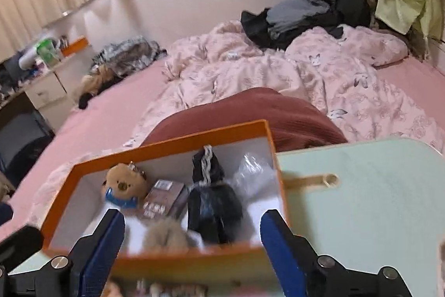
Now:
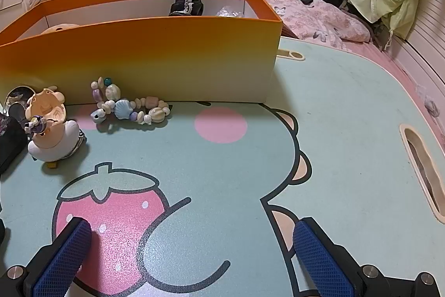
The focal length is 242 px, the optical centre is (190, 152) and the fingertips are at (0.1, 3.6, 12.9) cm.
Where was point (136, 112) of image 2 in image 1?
out of view
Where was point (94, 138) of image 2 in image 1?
out of view
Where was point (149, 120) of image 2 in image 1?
out of view
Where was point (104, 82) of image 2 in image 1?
[147, 283]
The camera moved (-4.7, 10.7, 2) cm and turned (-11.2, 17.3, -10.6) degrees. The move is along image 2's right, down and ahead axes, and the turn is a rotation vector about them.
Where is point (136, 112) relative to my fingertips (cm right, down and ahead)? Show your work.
In image 1: out of view, so can't triangulate
Depth by eye ~ 16.3 cm
Right of the camera = (x - centre x) * depth / focal length = (136 - 190) * 16.3 / 242 = -3.6 cm
Down from the camera = (y - centre y) * depth / focal length = (112 - 152) * 16.3 / 242 = -2.7 cm
From the fingertips = (right, down, depth) - fingertips = (-3.6, -2.7, 16.3) - (0.1, 3.6, 12.9) = (-3.7, -6.3, 3.4) cm
Between the fingers? no
